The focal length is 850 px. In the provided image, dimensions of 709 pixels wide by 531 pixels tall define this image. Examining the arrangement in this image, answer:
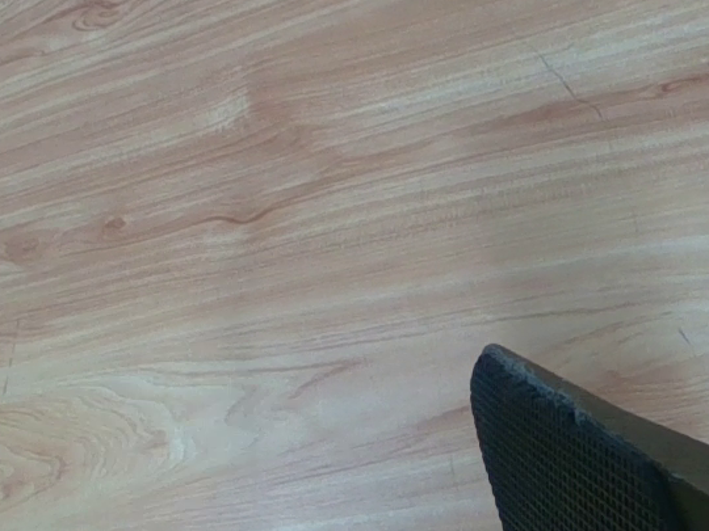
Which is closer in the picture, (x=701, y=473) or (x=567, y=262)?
(x=701, y=473)

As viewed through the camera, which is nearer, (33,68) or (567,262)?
(567,262)

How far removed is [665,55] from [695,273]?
70 millimetres

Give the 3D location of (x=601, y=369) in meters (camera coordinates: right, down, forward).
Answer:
(0.075, 0.032, 0.275)

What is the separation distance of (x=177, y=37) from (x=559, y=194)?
6.60 inches

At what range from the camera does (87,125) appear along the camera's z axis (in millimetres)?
354

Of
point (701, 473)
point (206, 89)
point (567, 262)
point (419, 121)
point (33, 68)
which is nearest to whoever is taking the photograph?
point (701, 473)

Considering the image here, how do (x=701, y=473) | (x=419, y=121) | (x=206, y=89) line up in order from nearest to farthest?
(x=701, y=473)
(x=419, y=121)
(x=206, y=89)

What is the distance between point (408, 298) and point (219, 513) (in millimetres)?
105

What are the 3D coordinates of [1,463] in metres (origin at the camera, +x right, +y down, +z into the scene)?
(-0.149, 0.084, 0.341)

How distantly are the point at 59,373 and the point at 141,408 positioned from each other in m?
0.04

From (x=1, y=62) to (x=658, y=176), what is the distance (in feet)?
0.93

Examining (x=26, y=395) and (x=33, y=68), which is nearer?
(x=26, y=395)

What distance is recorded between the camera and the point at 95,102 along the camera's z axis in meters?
0.35

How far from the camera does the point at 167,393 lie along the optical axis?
12.65 inches

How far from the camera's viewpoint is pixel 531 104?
295 millimetres

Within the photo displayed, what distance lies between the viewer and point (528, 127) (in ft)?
0.96

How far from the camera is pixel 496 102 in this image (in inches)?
11.75

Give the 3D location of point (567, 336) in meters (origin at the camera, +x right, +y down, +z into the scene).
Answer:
(0.066, 0.022, 0.279)

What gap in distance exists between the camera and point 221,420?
31.2cm

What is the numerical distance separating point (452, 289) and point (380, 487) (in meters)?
0.07

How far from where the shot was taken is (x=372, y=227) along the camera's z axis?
30.6cm

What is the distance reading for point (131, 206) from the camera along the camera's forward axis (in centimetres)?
34.0
